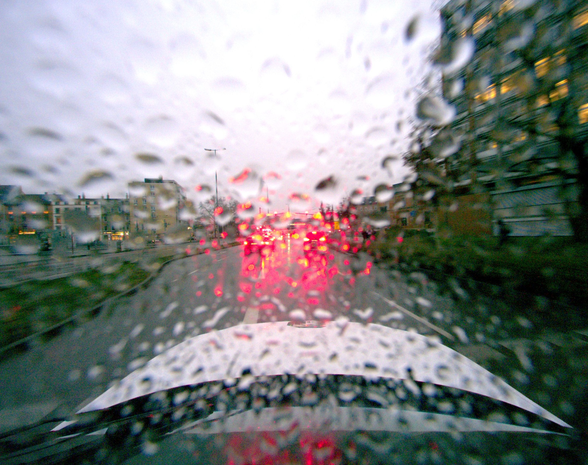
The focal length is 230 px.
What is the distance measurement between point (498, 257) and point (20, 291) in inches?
514

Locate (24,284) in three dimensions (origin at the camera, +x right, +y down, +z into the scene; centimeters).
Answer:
(-890, 170, 804)

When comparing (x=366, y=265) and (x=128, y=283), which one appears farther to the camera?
(x=366, y=265)

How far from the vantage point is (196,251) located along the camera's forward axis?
22.6m

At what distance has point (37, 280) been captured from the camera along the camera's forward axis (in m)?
8.51

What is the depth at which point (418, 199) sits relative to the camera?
28.5ft

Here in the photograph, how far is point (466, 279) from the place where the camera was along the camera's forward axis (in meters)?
6.58

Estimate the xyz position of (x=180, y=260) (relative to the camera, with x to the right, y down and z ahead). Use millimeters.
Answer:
(-6895, 1713, 14398)

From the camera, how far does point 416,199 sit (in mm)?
8748

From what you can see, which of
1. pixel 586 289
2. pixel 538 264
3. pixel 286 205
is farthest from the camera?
pixel 286 205

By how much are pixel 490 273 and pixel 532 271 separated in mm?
958

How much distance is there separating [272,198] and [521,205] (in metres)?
40.2

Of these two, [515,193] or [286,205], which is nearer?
[515,193]

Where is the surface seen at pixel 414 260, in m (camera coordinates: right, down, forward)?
(5.00, 1.16, 9.39)

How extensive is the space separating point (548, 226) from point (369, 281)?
2334 centimetres

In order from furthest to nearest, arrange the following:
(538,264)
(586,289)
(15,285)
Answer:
(15,285)
(538,264)
(586,289)

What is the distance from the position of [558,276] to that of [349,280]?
21.6 metres

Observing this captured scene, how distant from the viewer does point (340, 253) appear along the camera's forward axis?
26610mm

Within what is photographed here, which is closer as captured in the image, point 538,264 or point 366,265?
point 538,264

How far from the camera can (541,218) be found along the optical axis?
19.8 m

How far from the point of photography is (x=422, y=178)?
8556 mm

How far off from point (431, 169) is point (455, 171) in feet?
2.95

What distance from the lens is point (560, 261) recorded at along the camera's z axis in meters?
4.90
